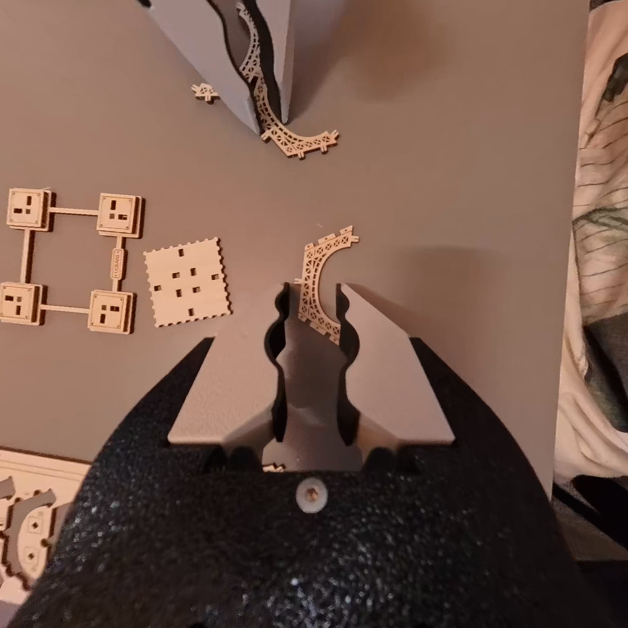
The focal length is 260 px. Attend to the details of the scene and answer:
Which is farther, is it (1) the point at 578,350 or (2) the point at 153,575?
(1) the point at 578,350

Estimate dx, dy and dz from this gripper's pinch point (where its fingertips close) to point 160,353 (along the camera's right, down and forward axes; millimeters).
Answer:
(-94, 38, 9)

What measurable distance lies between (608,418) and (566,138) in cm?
18.4

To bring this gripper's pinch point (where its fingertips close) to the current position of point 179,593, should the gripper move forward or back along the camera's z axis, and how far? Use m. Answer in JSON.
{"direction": "back", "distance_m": 0.114}

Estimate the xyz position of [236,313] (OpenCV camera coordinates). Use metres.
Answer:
(-0.047, 0.000, 0.159)

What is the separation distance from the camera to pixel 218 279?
157 millimetres

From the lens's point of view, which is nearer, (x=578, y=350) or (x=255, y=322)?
(x=255, y=322)

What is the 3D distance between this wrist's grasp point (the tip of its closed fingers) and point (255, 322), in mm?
57

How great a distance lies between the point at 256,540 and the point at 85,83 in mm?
257

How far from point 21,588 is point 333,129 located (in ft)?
1.103

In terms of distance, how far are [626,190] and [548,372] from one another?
12.3 cm

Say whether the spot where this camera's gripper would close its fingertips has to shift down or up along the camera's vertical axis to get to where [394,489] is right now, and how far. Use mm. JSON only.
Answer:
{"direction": "down", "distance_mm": 48}

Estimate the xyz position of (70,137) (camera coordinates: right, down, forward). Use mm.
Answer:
(-154, -111, 166)

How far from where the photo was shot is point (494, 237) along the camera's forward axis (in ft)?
0.491

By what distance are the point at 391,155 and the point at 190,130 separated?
0.402ft

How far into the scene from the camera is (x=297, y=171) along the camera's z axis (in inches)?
6.20

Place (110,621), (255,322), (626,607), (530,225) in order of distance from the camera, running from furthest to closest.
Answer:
(626,607) > (530,225) > (255,322) > (110,621)

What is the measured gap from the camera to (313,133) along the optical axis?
157mm

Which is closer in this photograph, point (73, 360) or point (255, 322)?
point (255, 322)

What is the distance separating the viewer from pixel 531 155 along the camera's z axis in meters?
0.149

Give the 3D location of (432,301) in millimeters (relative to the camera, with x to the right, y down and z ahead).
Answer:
(68, -7, 152)

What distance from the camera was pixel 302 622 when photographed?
0.037m

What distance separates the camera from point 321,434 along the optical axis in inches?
6.09

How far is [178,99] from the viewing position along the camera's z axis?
0.162 metres

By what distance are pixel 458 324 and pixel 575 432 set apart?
0.458 ft

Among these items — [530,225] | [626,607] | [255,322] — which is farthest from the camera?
[626,607]

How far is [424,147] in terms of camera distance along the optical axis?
0.153m
